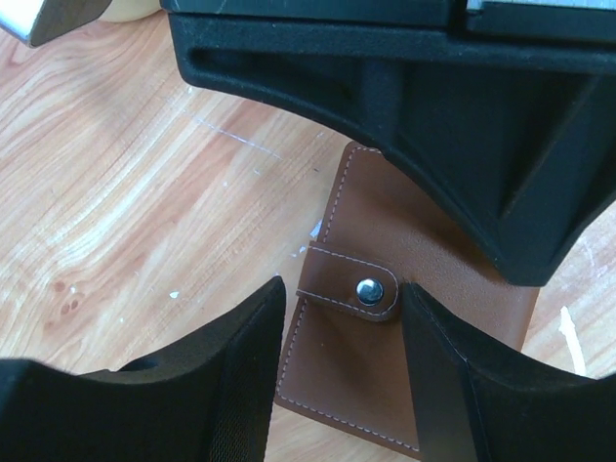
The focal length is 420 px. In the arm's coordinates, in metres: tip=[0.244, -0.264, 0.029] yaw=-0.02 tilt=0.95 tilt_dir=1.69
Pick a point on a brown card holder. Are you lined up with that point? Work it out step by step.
Brown card holder: at (390, 239)
Spot straight below the gripper: (345, 290)
Gap right in the image: about 0.016 m
Gap up in the image: about 0.018 m
Image right, in the arm's axes = (cos(yaw), sin(yaw)) = (cos(-0.02), sin(-0.02)) = (1.000, -0.020)
Image up, in the arm's axes = (-sin(yaw), cos(yaw)) = (0.020, 1.000)
Move = gap right * image right + gap up * image up = 0.016 * (1.000, -0.020) + 0.018 * (0.020, 1.000) = (0.016, 0.018) m
Target = tip + move = (0.244, -0.264) + (0.016, 0.018) = (0.260, -0.246) m
Distance to move = sqrt(0.016^2 + 0.018^2) = 0.024 m
Lined up (within 0.02 m)? 0.024 >= 0.02, so no
